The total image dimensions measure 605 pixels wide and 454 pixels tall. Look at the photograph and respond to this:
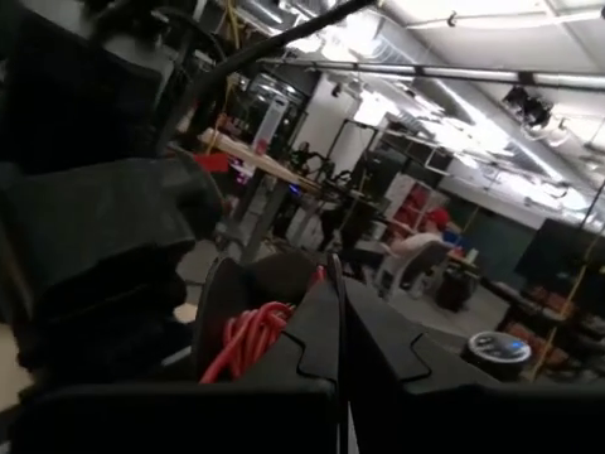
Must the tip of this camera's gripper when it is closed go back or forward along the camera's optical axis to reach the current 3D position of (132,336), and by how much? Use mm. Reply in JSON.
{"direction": "forward", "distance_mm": 47}

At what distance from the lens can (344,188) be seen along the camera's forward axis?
14.697ft

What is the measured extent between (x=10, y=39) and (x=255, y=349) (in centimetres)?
14.6

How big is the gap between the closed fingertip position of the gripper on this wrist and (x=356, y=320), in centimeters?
2.6

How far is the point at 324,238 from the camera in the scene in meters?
4.58

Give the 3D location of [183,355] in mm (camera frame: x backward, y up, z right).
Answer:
(-166, -52, -49)

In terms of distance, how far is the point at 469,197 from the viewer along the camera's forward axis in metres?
5.12

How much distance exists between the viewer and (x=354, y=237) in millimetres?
4487

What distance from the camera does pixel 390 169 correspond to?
4.46m

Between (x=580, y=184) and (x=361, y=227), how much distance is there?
2.55m

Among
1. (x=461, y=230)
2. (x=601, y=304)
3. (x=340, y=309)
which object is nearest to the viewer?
(x=340, y=309)

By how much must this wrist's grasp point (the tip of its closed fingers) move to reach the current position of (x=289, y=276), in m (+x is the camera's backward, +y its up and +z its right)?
(-0.082, -0.004, -0.016)

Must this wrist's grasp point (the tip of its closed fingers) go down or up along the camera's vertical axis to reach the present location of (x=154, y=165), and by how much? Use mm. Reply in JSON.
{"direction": "up", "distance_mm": 40}

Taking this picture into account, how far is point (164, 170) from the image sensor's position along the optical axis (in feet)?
0.47

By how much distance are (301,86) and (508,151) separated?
2.70 metres

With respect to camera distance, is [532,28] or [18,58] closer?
[18,58]

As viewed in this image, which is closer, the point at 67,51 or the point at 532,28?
the point at 67,51

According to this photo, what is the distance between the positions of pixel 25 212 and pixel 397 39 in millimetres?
5128

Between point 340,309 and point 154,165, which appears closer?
point 340,309

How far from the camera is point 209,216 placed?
0.16m

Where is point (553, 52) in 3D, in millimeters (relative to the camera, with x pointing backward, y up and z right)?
(-3613, 1547, 2228)

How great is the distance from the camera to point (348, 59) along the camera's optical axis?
5032 mm

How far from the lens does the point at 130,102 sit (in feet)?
0.55

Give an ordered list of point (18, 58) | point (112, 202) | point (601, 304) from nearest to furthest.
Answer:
point (112, 202) < point (18, 58) < point (601, 304)

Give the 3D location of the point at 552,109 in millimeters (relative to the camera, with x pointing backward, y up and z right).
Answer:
(-4434, 1280, 2719)

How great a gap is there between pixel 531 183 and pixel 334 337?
5.50 m

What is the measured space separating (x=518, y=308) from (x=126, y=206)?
276.7 centimetres
